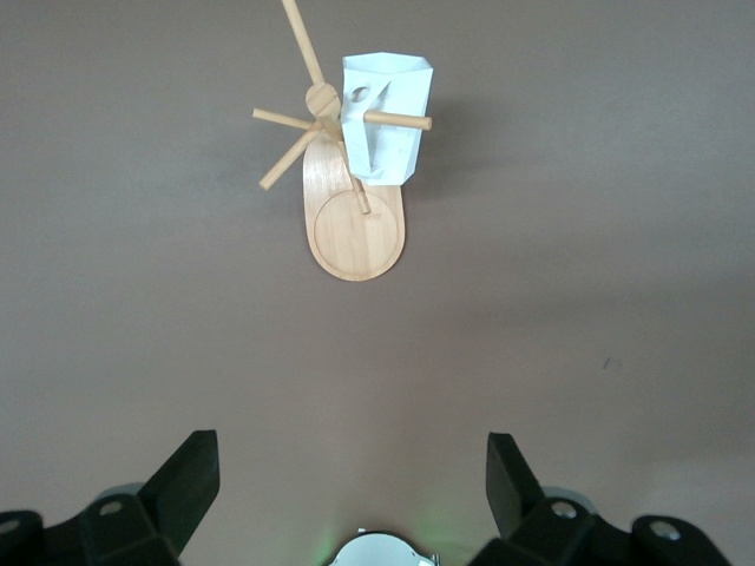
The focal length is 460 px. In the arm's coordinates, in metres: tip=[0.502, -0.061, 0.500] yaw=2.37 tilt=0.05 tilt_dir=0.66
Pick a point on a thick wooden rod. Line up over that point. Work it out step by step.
Thick wooden rod: at (308, 47)
Spot straight below the gripper: (376, 281)
Error right in the image ~ -0.048 m
Error up in the image ~ 0.233 m
Image right, in the arm's axes = (cos(yaw), sin(yaw)) = (cos(2.37), sin(2.37)) = (-0.717, 0.697)
Image up, in the arm's axes = (-sin(yaw), cos(yaw)) = (-0.697, -0.717)
Move = error right * image right + error up * image up = -0.048 * (-0.717, 0.697) + 0.233 * (-0.697, -0.717) = (-0.128, -0.201) m
Goal = tip + move = (0.502, -0.061) + (-0.128, -0.201) = (0.374, -0.262) m
Distance to move = sqrt((-0.128)**2 + (-0.201)**2) = 0.238 m
Lined up to begin with (within 0.02 m)? 0.238 >= 0.02, so no
